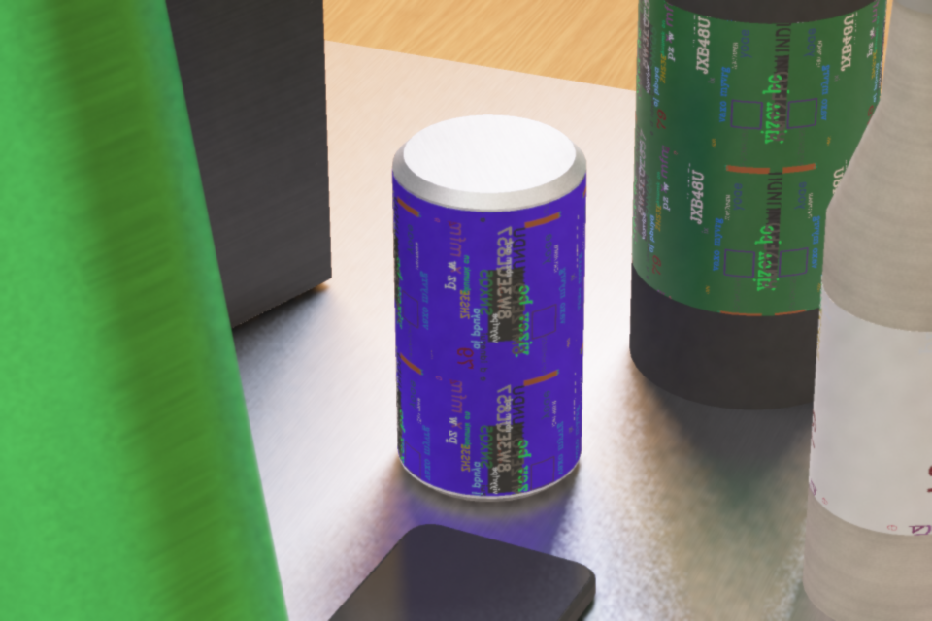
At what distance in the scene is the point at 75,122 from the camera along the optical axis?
43.0cm

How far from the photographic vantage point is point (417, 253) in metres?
0.969

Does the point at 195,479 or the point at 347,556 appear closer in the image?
the point at 195,479

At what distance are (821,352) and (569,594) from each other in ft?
0.383

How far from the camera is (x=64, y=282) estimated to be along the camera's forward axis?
434mm

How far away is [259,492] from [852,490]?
1.554ft

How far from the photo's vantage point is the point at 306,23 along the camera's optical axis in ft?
3.552

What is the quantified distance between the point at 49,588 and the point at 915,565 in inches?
20.70

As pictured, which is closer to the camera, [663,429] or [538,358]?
[538,358]

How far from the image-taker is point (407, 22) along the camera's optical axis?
300.2 centimetres

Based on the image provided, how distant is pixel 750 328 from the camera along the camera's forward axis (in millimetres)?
1046

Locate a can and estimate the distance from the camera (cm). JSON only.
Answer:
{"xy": [489, 306], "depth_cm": 96.7}

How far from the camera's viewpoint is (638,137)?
104.7 centimetres

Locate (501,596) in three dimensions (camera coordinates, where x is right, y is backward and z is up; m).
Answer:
(0.012, -0.948, -0.094)

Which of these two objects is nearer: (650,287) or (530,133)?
(530,133)

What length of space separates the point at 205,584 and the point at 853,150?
600 mm

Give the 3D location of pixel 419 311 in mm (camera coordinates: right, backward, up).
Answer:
(-16, -980, 0)

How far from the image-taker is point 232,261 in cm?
109.8
